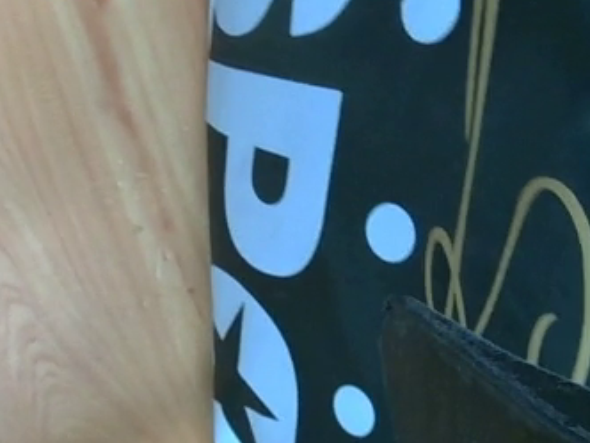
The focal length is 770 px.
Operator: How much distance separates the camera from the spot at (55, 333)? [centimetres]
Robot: Roughly 35.6 cm.
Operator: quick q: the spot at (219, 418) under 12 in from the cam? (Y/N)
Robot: N
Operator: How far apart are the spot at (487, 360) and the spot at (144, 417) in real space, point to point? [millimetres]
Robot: Looks like 301 mm.
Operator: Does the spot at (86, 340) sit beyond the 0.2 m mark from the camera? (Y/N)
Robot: Y
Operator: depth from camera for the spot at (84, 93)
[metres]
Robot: 0.332 m or so.
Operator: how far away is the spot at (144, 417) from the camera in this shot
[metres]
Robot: About 0.388 m from the camera.
